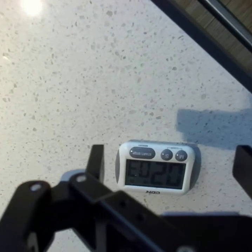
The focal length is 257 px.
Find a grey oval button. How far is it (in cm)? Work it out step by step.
Location: (142, 152)
Edges: (129, 151), (155, 153)
Apparent size = √((155 − 129)² + (153 − 151)²) = 26 px
Actual size ≈ 2.7 cm
Distance from the camera = focal length × actual size ÷ apparent size = 257 × 2.7 ÷ 26 = 26.7 cm
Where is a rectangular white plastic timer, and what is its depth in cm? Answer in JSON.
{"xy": [156, 168], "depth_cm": 27.6}
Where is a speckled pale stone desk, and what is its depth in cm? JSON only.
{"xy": [41, 87], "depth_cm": 26.7}
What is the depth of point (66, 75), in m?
0.260
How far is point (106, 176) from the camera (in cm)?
30.3
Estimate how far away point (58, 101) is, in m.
0.271
